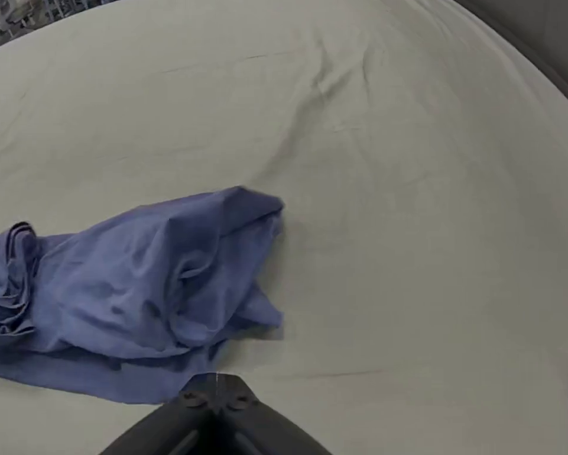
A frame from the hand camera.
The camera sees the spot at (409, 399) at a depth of 20.8 cm.
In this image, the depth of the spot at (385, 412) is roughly 20.3 cm.
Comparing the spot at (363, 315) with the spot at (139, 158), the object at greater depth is the spot at (139, 158).
